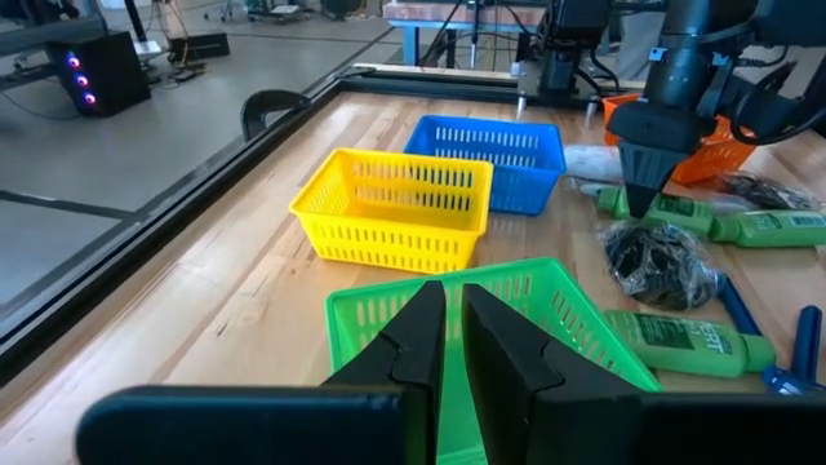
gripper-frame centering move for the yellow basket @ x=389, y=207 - 39 mm left, 64 mm down
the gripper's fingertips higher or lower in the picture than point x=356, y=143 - lower
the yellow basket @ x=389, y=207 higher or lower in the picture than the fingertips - higher
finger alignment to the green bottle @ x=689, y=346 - 165 mm right, 101 mm down
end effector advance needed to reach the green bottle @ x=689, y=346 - 130 mm
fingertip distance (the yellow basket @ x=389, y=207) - 334 mm
